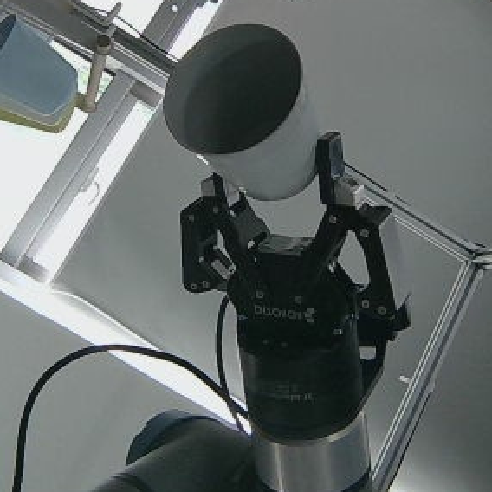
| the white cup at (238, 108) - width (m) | 0.083 |
